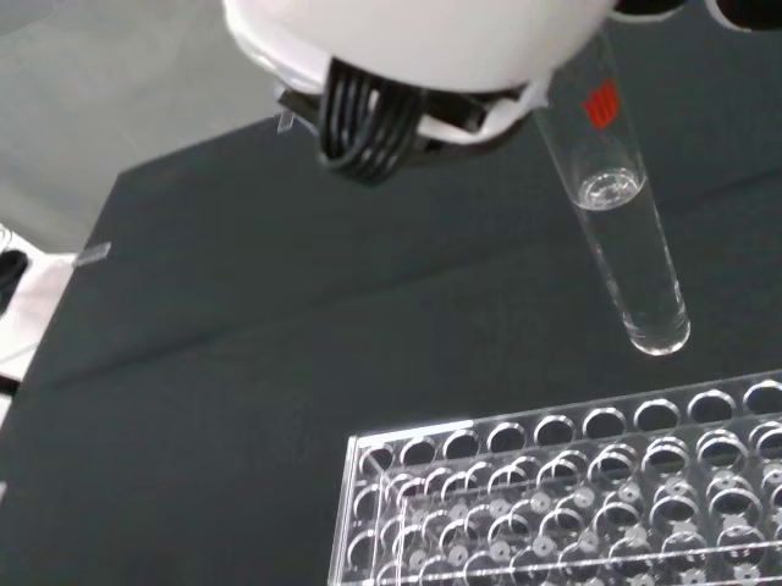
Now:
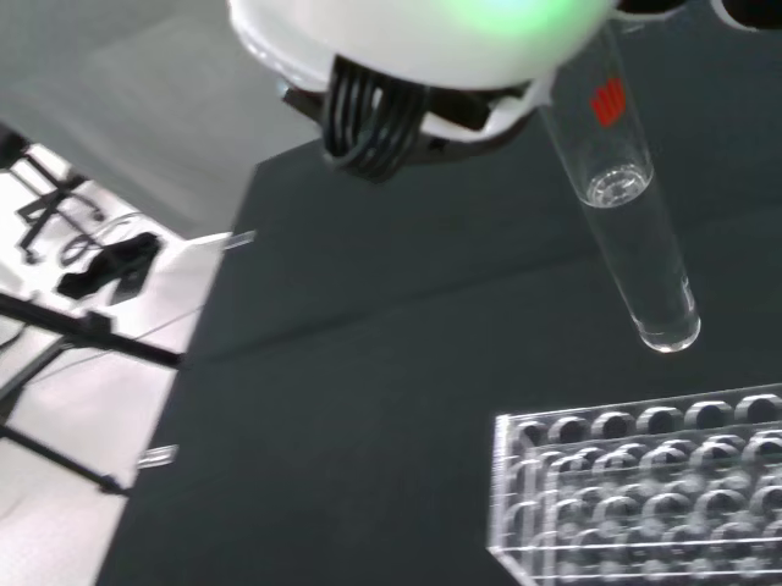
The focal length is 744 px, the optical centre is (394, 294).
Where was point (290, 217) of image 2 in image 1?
[147, 233]
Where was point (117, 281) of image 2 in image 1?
out of view
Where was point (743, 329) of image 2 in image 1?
[591, 347]
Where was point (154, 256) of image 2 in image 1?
[21, 275]
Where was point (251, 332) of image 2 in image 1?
[96, 356]
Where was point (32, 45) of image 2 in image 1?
out of view
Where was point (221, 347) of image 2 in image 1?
[62, 372]
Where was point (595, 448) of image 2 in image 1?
[443, 470]
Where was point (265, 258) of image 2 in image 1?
[118, 275]
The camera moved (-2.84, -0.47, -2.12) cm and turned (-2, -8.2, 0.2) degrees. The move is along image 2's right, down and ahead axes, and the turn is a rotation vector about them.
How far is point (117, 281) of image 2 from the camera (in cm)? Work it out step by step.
In image 1: out of view, so can't triangulate
Depth by eye: about 243.2 cm
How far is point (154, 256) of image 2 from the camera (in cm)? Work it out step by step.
In image 1: (21, 275)
Lens distortion: small
Corrected for the turn = (21, 275) rotated by (2, 8.2, -0.2) degrees = (146, 252)
Parallax in x = 146 - 154 = -8 px, too small to triangulate
Depth by eye: about 240.1 cm
